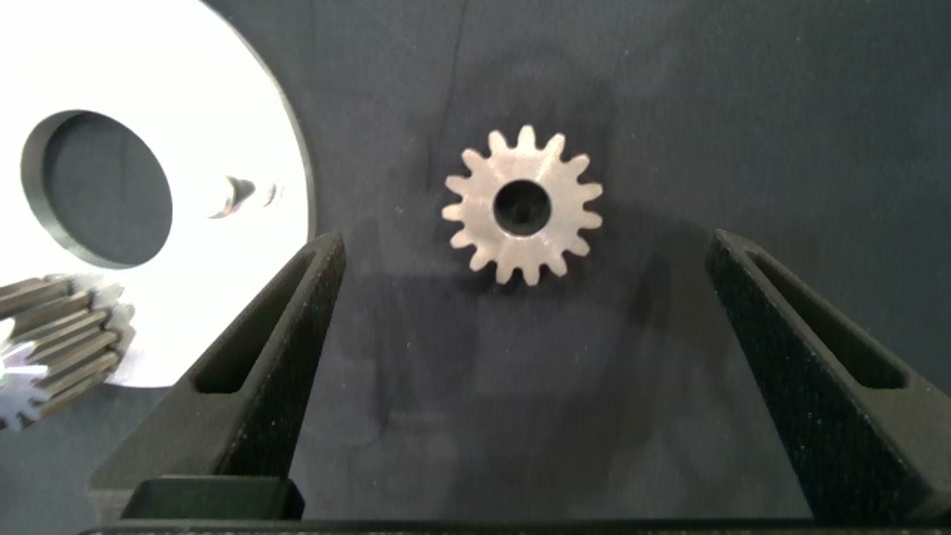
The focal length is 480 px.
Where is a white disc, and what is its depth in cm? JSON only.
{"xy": [140, 61], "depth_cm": 14.0}
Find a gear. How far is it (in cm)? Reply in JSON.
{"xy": [520, 213], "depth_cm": 14.9}
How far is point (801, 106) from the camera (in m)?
0.135
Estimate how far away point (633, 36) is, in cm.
13.4
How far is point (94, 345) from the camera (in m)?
0.155
